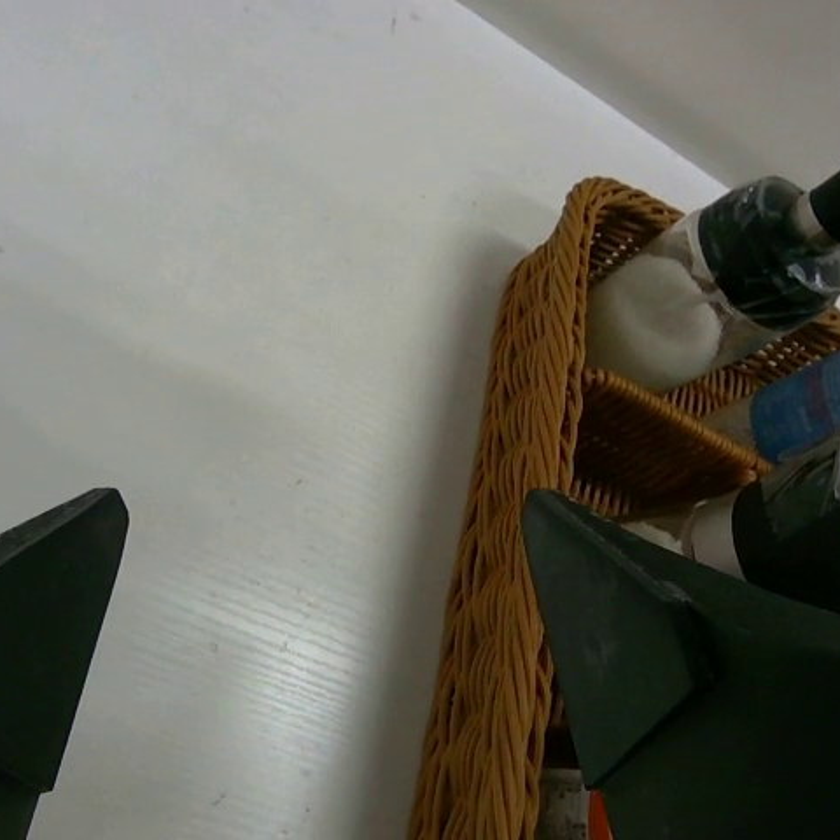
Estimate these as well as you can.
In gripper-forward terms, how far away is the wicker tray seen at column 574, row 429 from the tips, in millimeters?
approx. 76mm
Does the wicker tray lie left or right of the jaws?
right
